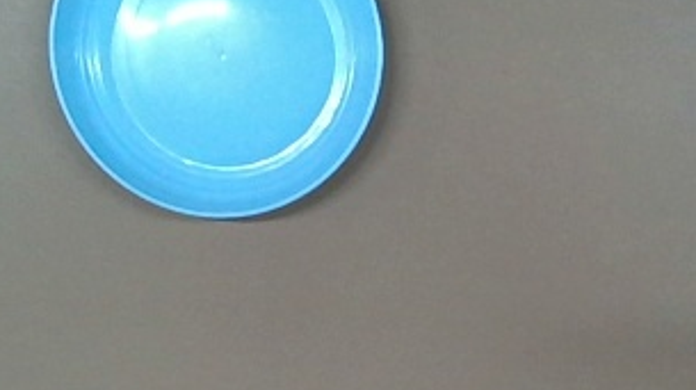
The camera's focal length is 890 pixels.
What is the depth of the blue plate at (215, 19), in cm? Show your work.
Actual size ≈ 19.9 cm
Edges: (51, 49), (382, 49)
Size in the image = 382 - 51 = 331 px
Distance = focal length · actual size / size in the image = 890 · 19.9 / 331 = 53.5 cm
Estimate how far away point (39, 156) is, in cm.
55.9
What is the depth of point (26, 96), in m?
0.55
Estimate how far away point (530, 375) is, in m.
0.59
